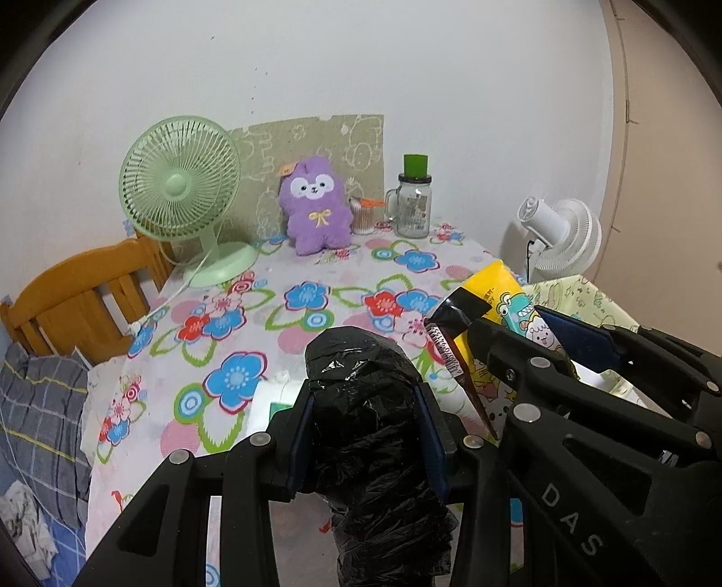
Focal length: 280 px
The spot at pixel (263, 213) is 2.5 inches above the table.
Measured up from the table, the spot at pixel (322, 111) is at 11.6 inches.
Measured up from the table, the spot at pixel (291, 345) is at 0.0 inches.
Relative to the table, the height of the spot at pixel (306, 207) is 3.6 inches.
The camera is 9.6 inches above the table.
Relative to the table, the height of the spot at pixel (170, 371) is 0.0 inches.
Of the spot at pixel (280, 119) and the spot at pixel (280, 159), the spot at pixel (280, 119) is higher.
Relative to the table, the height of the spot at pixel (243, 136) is 10.2 inches.
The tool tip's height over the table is 5.4 inches.
